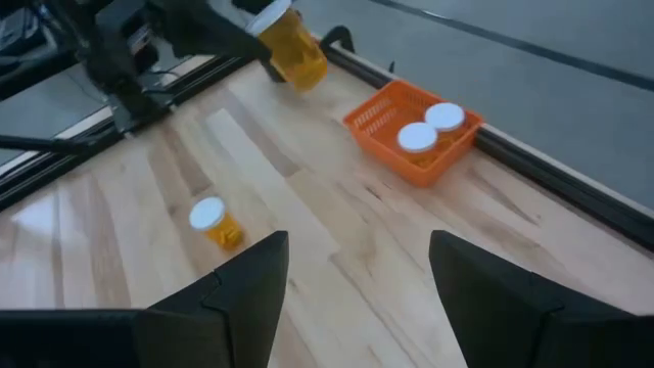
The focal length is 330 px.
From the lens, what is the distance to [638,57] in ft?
5.153

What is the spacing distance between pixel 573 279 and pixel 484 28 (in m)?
2.135

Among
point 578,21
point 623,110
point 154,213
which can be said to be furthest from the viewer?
point 578,21

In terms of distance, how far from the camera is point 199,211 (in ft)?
1.363

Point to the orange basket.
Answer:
[393, 138]

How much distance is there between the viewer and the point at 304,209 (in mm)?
459

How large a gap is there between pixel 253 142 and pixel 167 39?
319mm

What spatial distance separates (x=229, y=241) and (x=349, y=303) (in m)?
0.181

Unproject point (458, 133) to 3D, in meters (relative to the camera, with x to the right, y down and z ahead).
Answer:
(0.158, -0.064, 0.401)

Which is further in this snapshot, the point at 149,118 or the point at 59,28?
the point at 149,118

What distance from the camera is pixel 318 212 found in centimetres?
45.1

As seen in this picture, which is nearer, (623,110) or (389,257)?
(389,257)

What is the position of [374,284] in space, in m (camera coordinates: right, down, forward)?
(0.052, 0.109, 0.369)

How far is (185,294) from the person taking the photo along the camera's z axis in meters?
0.064

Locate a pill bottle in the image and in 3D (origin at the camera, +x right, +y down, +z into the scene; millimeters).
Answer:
(291,46), at (-30, -117, 277)

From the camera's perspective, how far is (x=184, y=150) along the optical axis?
61.3cm

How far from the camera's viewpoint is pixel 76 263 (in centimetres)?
50.8

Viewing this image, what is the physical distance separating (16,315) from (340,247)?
0.381 m

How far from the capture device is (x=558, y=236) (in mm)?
349
